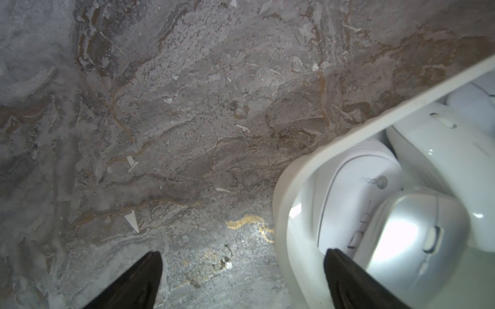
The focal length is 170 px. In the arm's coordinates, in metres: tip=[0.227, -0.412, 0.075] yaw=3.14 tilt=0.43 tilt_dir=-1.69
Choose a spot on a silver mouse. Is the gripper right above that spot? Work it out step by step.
Silver mouse: pixel (417, 227)
Where the gripper would land: (239, 215)
Offset right in the image ≈ 0.111 m
Offset up in the image ≈ 0.008 m (measured parallel to the ground, though from here the point appears below the landing spot)
Image right, in the arm's axes = (cos(yaw), sin(yaw)) = (cos(3.14), sin(3.14)) = (-1.000, 0.002)
Image up, in the arm's axes = (-sin(yaw), cos(yaw)) = (-0.002, -1.000)
Move = offset right · image right + offset up · image up = 0.111 · (-1.000, 0.002) + 0.008 · (-0.002, -1.000) = (-0.111, -0.008) m
New position = tip + move = (0.227, -0.412) + (-0.111, -0.008) = (0.116, -0.420) m
Distance to move = √((-0.111)² + (-0.008)²) = 0.111 m
Lined up (within 0.02 m)? 0.111 ≥ 0.02, so no
